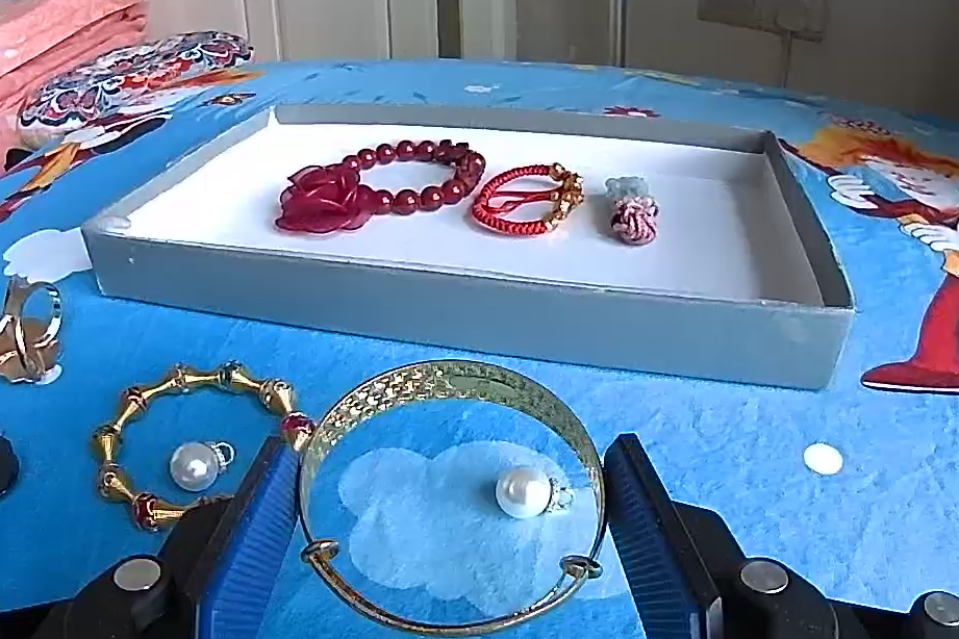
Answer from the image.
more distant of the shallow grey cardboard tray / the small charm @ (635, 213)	small charm
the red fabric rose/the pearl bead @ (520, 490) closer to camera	pearl bead
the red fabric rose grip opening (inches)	1.6
